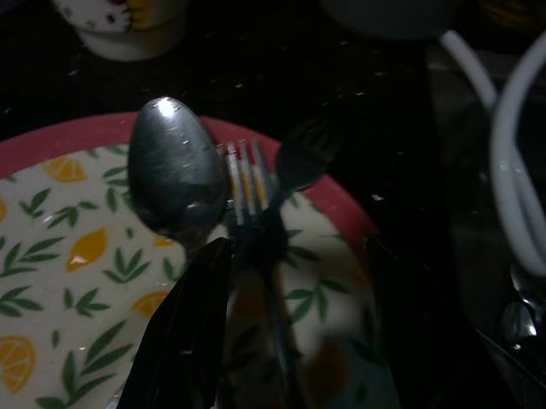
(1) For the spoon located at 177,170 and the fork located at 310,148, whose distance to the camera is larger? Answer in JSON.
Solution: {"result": "fork"}
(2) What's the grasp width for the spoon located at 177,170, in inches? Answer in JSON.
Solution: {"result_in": 1.9}
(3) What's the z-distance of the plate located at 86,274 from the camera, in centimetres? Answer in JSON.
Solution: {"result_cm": 13.0}
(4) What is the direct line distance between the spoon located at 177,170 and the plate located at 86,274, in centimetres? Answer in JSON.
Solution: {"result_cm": 5.2}
